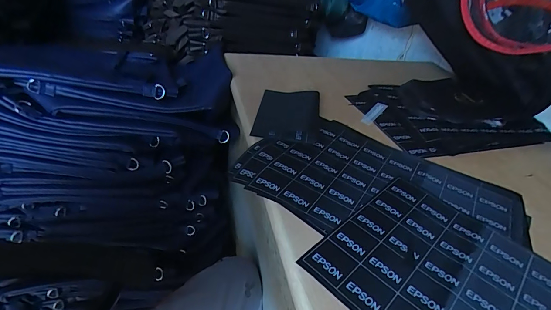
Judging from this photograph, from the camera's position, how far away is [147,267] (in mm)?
696

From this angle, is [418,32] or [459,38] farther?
[418,32]

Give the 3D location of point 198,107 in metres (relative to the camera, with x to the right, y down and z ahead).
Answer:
(-0.144, -0.090, 0.604)

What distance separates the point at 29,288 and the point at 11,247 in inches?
3.50

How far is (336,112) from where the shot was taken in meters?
0.579

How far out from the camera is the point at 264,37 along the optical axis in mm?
1011

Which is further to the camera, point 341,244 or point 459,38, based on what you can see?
point 459,38

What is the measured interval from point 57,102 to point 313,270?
0.529 metres

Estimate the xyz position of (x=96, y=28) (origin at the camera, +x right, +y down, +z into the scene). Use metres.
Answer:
(-0.654, -0.463, 1.175)

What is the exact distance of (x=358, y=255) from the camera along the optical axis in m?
0.320

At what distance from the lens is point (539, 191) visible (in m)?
0.454

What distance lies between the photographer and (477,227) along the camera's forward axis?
14.68 inches

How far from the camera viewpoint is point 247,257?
61.4 cm

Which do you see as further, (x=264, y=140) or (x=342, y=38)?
(x=342, y=38)

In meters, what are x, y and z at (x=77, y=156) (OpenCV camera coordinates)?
(-0.354, 0.002, 0.576)

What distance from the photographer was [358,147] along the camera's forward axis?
48.4 cm

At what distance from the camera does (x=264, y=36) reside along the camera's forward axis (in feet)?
3.300

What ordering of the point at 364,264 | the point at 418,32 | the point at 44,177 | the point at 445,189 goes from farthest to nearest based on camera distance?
the point at 418,32, the point at 44,177, the point at 445,189, the point at 364,264

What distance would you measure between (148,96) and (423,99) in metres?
0.511

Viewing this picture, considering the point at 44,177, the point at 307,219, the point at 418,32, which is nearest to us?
the point at 307,219

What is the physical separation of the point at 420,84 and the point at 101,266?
29.04 inches

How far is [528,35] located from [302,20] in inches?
23.61

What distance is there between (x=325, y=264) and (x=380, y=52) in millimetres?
1022
